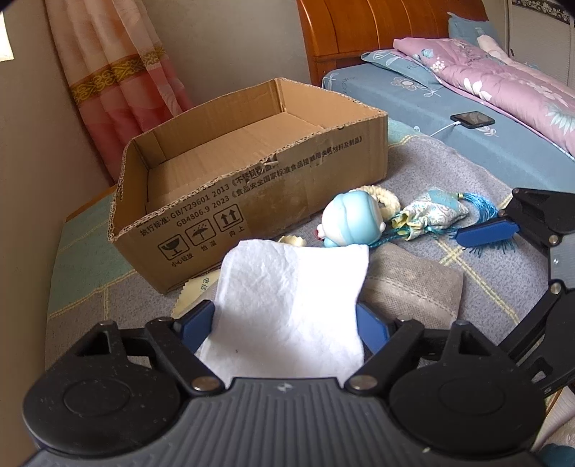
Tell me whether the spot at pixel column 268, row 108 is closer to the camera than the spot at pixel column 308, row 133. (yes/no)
no
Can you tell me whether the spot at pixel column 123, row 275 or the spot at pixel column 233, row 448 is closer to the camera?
the spot at pixel column 233, row 448
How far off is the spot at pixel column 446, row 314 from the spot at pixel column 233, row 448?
around 16.4cm
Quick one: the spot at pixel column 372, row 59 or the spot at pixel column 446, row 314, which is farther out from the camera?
the spot at pixel column 372, row 59
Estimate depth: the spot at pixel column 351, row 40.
around 95.8cm
